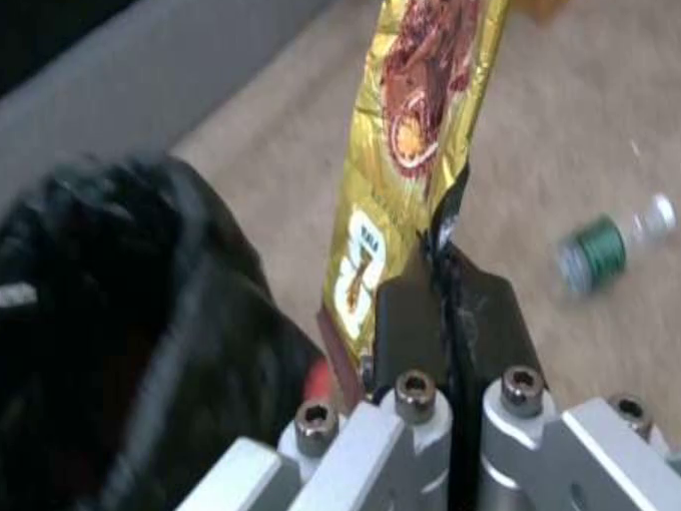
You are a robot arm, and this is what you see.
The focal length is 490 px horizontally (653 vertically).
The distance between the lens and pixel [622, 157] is 29 inches.
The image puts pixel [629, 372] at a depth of 22 inches.
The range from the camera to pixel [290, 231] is 32 inches.
